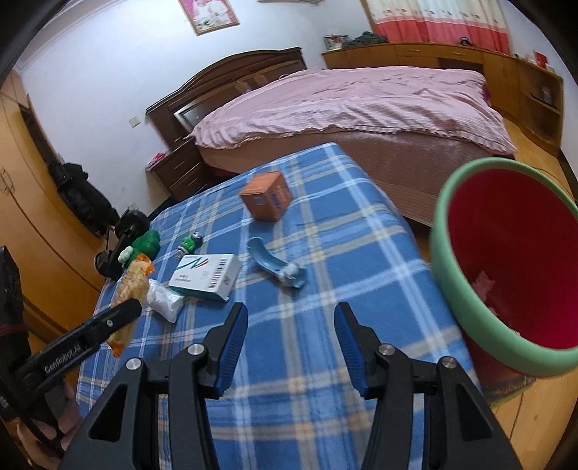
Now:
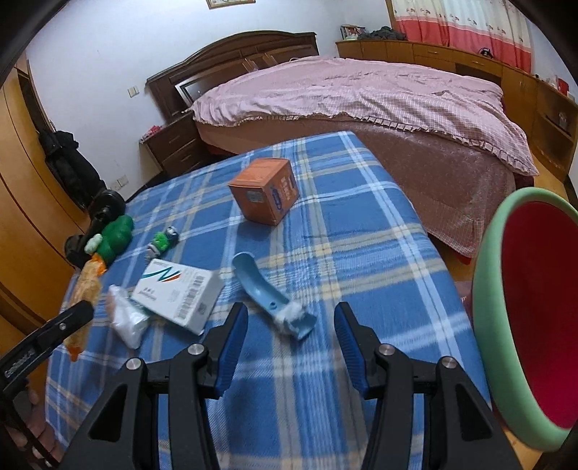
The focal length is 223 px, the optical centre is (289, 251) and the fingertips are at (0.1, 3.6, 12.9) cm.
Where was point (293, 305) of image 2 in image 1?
[291, 265]
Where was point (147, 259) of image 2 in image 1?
[178, 258]
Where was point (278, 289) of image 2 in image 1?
[281, 259]
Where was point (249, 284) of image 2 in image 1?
[260, 259]
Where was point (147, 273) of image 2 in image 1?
[180, 265]
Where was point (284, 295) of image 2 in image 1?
[285, 262]
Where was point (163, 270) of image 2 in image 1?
[194, 261]
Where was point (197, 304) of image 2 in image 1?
[223, 277]
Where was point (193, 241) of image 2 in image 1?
[214, 241]
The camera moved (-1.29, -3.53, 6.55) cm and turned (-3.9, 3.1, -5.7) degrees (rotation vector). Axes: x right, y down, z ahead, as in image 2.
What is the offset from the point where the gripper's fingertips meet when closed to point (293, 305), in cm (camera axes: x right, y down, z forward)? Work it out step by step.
Same point in image 1: (291, 265)
Lens distortion: small
Without the rotation = (291, 265) rotated by (3.9, -3.1, 5.7) degrees = (278, 249)
Parallax in y = 249 - 305 = -56 px
Pixels from centre = 249 - 251 = -2 px
Depth = (focal length * move down - pixels from centre * move ahead) / parallax = (223 * (-3.53) - (-2) * 6.55) / (-56) = (-787.19 - (-13.1)) / (-56) = -774.09 / (-56) = 13.8 cm
Right of the camera = (x - centre x) * depth / focal length = (293 - 289) * 13.8 / 223 = 0.2 cm
Down from the camera = (y - centre y) * depth / focal length = (305 - 251) * 13.8 / 223 = 3.3 cm
From the fingertips = (right, down, depth) - fingertips = (0.2, 3.3, 13.8) - (0.1, 3.6, 12.9) = (0.1, -0.3, 0.9) cm
Between the fingers? maybe
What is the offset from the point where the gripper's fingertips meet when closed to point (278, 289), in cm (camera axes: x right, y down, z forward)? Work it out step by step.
Same point in image 1: (281, 259)
Lens distortion: small
Without the rotation = (281, 259) rotated by (3.9, -3.1, 5.7) degrees = (269, 242)
Parallax in y = 242 - 289 = -47 px
Pixels from centre = 242 - 251 = -9 px
Depth = (focal length * move down - pixels from centre * move ahead) / parallax = (223 * (-3.53) - (-9) * 6.55) / (-47) = (-787.19 - (-58.95)) / (-47) = -728.24 / (-47) = 15.5 cm
Right of the camera = (x - centre x) * depth / focal length = (278 - 289) * 15.5 / 223 = -0.8 cm
Down from the camera = (y - centre y) * depth / focal length = (289 - 251) * 15.5 / 223 = 2.6 cm
From the fingertips = (right, down, depth) - fingertips = (-0.8, 2.6, 15.5) - (0.1, 3.6, 12.9) = (-0.9, -1.0, 2.6) cm
Between the fingers? no
